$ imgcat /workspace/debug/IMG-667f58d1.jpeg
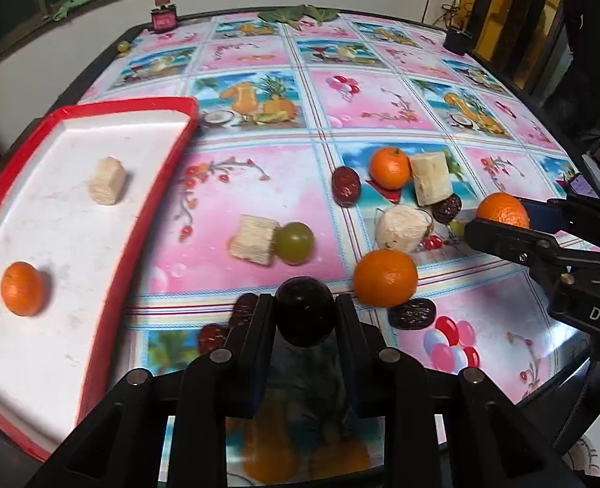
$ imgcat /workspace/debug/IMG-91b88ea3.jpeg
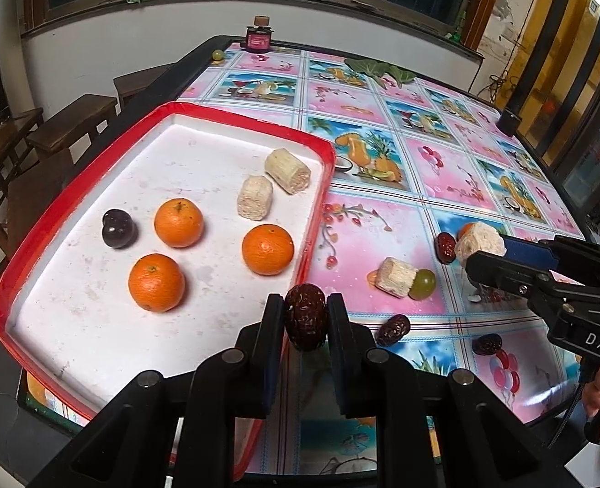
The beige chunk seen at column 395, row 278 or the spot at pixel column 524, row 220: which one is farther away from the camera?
spot at pixel column 524, row 220

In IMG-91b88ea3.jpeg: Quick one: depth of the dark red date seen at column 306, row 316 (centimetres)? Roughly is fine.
11

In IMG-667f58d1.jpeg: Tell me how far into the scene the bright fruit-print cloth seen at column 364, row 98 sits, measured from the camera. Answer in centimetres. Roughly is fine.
29

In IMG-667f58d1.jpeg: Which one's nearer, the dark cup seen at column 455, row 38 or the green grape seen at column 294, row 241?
green grape

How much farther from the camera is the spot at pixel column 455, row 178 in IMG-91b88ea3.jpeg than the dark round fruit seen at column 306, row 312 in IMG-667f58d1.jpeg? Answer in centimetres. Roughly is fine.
23

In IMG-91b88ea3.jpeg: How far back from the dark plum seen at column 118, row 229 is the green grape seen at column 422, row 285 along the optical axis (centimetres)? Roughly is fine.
3

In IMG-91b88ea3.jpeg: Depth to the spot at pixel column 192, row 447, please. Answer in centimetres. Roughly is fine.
5

